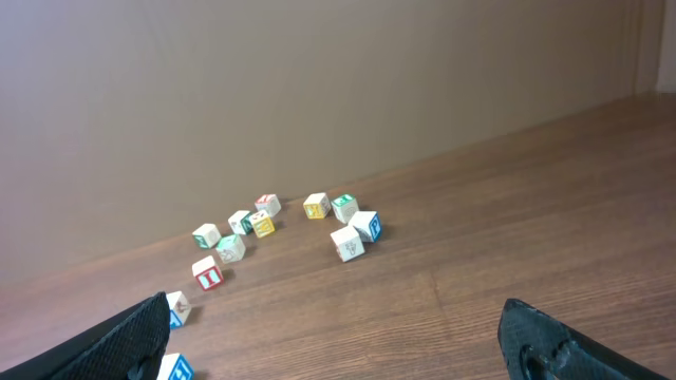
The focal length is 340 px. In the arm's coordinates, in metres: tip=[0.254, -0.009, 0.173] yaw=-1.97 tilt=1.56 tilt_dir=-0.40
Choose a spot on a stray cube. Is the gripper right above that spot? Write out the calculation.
Stray cube: pixel (345, 238)
Going straight down, the gripper lands: below the image
Error right in the image ≈ -0.038 m
Error up in the image ≈ 0.285 m
Image right, in the arm's axes = (cos(yaw), sin(yaw)) = (cos(-1.97), sin(-1.97)) = (-0.389, -0.921)
Image up, in the arm's axes = (-sin(yaw), cos(yaw)) = (0.921, -0.389)
Move = error right × image right + error up × image up = -0.038 × (-0.389, -0.921) + 0.285 × (0.921, -0.389) = (0.277, -0.076) m
Goal = tip + move = (0.254, -0.009) + (0.277, -0.076) = (0.531, -0.085) m
Distance to move = √(0.277² + (-0.076)²) = 0.287 m
Lined up (within 0.02 m)? 0.287 ≥ 0.02, so no
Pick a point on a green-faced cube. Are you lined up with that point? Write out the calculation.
Green-faced cube: pixel (345, 206)
Going straight down, the gripper lands: below the image
Error right in the image ≈ -0.036 m
Error up in the image ≈ 0.372 m
Image right, in the arm's axes = (cos(yaw), sin(yaw)) = (cos(-1.97), sin(-1.97)) = (-0.389, -0.921)
Image up, in the arm's axes = (-sin(yaw), cos(yaw)) = (0.921, -0.389)
Move = error right × image right + error up × image up = -0.036 × (-0.389, -0.921) + 0.372 × (0.921, -0.389) = (0.357, -0.112) m
Goal = tip + move = (0.254, -0.009) + (0.357, -0.112) = (0.611, -0.121) m
Distance to move = √(0.357² + (-0.112)²) = 0.374 m
Lined up (within 0.02 m)? 0.374 ≥ 0.02, so no
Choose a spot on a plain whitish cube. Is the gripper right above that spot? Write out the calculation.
Plain whitish cube: pixel (230, 248)
Going straight down, the gripper lands: below the image
Error right in the image ≈ -0.214 m
Error up in the image ≈ 0.345 m
Image right, in the arm's axes = (cos(yaw), sin(yaw)) = (cos(-1.97), sin(-1.97)) = (-0.389, -0.921)
Image up, in the arm's axes = (-sin(yaw), cos(yaw)) = (0.921, -0.389)
Move = error right × image right + error up × image up = -0.214 × (-0.389, -0.921) + 0.345 × (0.921, -0.389) = (0.401, 0.063) m
Goal = tip + move = (0.254, -0.009) + (0.401, 0.063) = (0.655, 0.054) m
Distance to move = √(0.401² + 0.063²) = 0.406 m
Lined up (within 0.02 m)? 0.406 ≥ 0.02, so no
